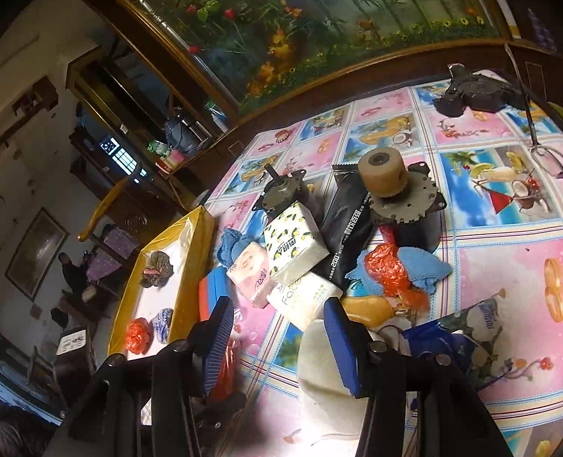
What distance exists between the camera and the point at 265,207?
0.268m

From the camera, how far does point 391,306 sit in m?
0.165

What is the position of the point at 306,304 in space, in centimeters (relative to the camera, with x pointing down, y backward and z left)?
(6.5, -18.7, -2.2)

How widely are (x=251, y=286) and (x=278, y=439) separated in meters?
0.160

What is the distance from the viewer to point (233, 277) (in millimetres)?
270

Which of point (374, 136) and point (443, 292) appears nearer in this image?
point (443, 292)

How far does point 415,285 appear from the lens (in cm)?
14.6

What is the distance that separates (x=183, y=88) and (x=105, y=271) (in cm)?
295.3

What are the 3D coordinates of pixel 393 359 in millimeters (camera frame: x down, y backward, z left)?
(46, -65, -40)

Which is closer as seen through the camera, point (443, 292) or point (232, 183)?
point (443, 292)

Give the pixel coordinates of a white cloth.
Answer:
(318, 380)

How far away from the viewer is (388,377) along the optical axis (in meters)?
0.056

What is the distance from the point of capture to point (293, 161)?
45.1 centimetres

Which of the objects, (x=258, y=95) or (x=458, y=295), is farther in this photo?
(x=258, y=95)

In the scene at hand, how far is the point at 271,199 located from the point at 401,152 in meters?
0.195

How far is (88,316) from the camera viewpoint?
280.2 cm

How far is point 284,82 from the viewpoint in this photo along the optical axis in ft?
3.881

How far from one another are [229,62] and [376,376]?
164.0cm
